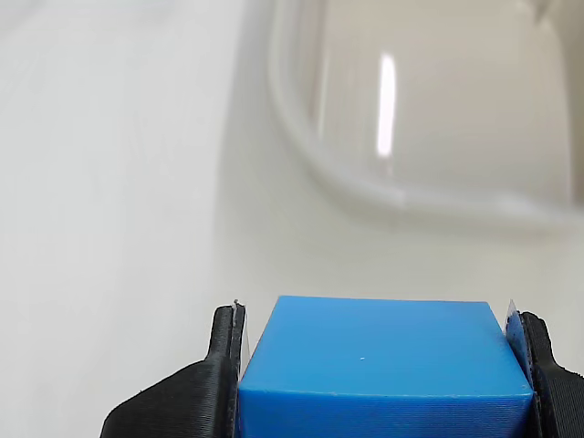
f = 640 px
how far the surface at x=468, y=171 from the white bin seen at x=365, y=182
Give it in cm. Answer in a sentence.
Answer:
My estimate is 5.7 centimetres.
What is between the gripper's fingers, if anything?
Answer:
A blue block
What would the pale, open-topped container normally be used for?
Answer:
Holding or storing things
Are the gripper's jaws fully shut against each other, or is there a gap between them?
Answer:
The jaws are held apart, partly open around an object.
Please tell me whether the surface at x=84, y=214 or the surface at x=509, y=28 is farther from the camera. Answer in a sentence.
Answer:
The farther one is the surface at x=509, y=28.
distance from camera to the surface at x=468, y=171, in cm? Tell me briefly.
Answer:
Estimated at 32.5 centimetres.
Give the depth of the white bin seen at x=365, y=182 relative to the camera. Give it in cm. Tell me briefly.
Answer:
Approximately 31.6 centimetres.
